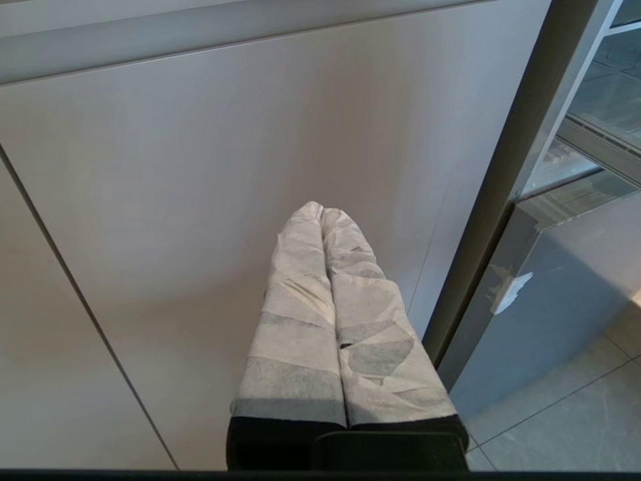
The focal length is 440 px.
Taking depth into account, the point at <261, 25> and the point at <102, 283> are 28.3 cm apart.
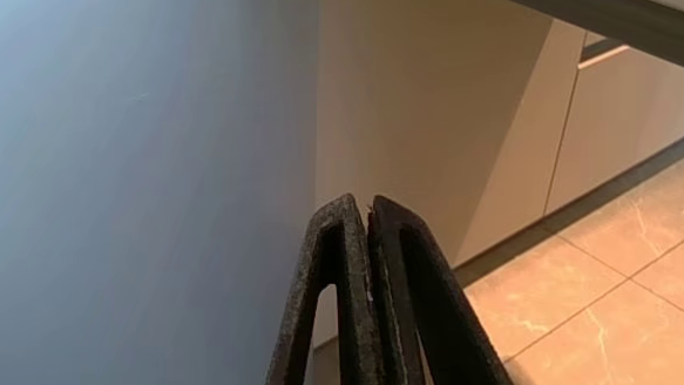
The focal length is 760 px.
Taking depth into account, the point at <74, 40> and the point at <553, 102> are 91.6 cm apart.
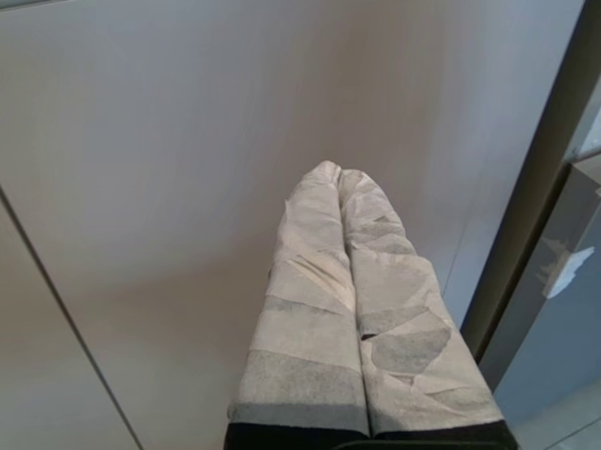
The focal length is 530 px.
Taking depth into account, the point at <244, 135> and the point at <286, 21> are 9.5 cm apart.
